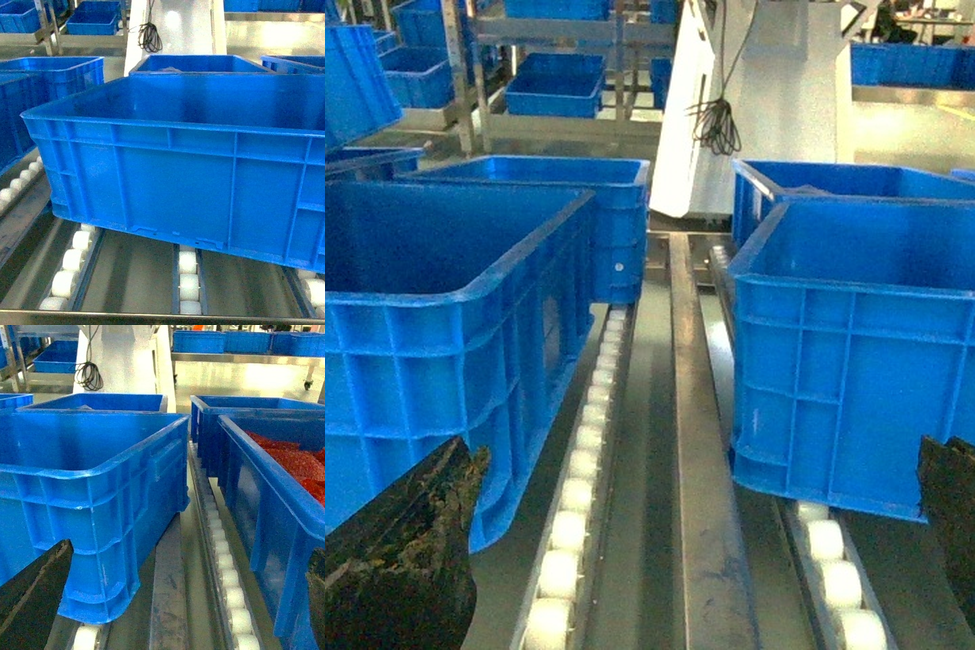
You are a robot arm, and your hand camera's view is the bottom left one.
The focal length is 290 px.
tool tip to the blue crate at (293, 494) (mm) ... 170
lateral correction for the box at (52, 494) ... left
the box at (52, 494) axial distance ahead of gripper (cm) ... 12
